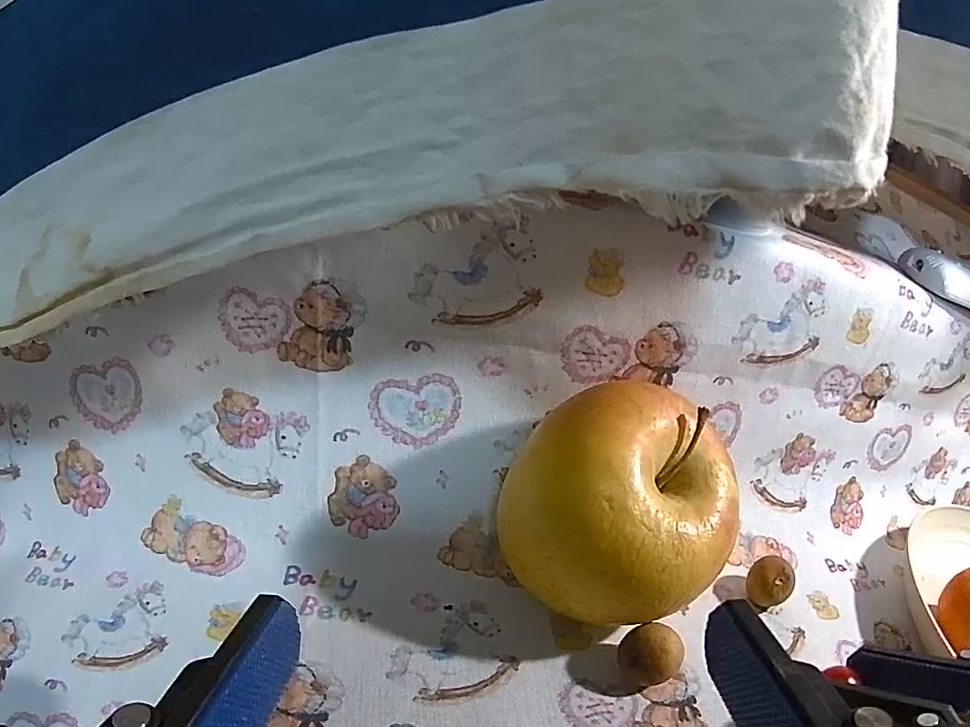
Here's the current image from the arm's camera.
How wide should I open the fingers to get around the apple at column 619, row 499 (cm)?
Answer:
8.5 cm
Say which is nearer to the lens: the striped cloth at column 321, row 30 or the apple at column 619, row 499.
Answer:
the striped cloth
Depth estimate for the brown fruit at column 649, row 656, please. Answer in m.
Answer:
0.180 m
